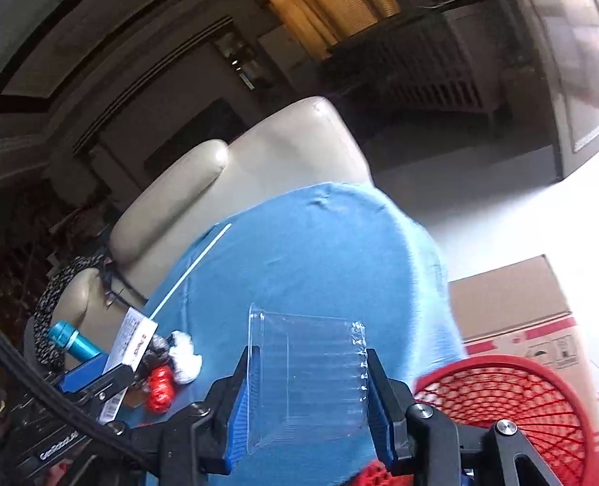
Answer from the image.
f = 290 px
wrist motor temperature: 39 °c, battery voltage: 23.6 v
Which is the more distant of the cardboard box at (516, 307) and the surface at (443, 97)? the surface at (443, 97)
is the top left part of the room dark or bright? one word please dark
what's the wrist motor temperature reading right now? the wrist motor is at 39 °c.
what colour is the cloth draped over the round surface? the cloth is blue.
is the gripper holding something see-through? yes, a clear plastic container
